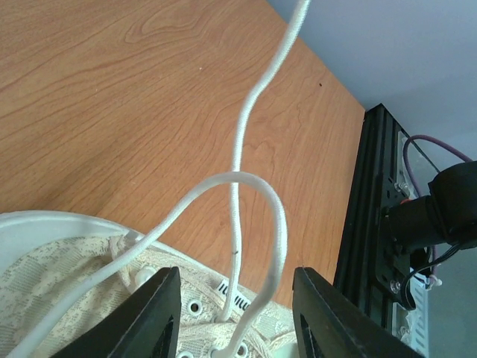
Input: how much do we shift the wrist sideways to center the fingers on the sneaker at column 52, row 249
Output: 86 millimetres left
Input: I need the approach-axis distance from the fingertips to the sneaker at column 52, row 249.
Output: About 35 millimetres
